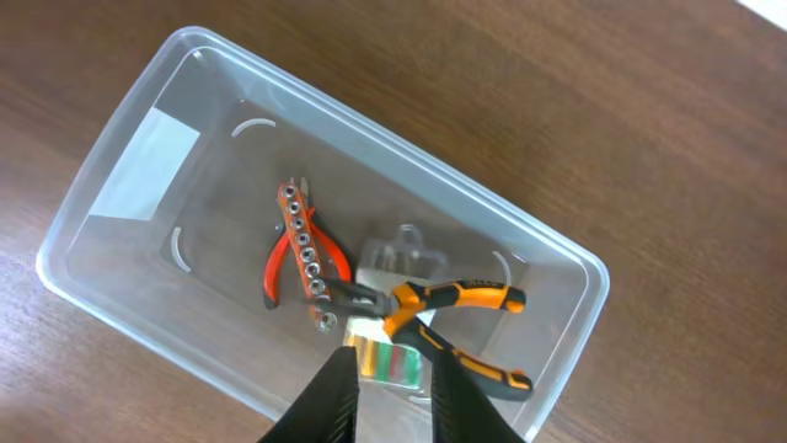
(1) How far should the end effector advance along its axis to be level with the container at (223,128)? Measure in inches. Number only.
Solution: 10.7
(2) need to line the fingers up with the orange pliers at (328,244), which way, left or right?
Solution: left
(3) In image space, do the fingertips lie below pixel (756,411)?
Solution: no
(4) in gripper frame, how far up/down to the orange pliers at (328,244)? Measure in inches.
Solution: down: 3.5
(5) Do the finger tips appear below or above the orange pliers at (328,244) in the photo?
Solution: below
